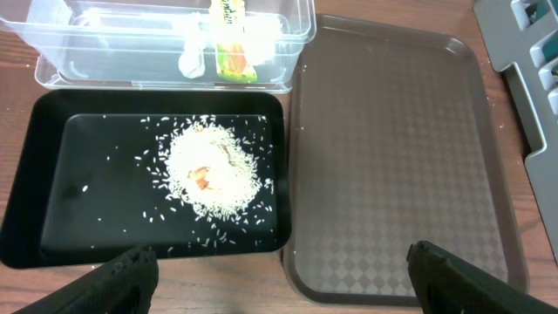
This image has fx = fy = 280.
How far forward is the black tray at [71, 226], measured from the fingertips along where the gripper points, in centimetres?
16.3cm
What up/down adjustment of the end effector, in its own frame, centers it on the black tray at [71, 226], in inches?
down: 4.9in
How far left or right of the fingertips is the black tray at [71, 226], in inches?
left: 8.8in
